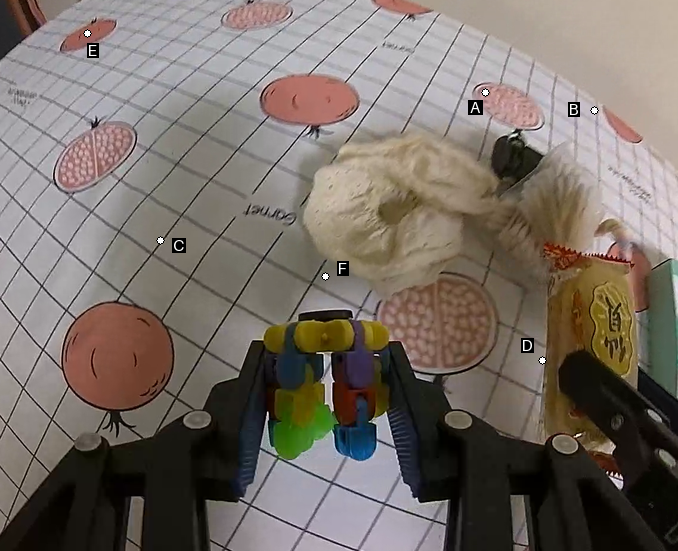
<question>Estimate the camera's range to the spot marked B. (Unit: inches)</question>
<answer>About 11.9 in</answer>
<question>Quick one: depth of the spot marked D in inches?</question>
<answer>About 7.7 in</answer>
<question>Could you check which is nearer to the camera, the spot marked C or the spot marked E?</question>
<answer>The spot marked C</answer>
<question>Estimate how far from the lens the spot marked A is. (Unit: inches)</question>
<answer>About 11.1 in</answer>
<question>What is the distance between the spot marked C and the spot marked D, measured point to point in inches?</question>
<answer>About 9.5 in</answer>
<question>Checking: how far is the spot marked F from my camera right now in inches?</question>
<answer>About 7.9 in</answer>
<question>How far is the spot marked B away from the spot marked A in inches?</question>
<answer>About 6.2 in</answer>
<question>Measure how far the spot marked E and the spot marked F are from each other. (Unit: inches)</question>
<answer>About 15.7 in</answer>
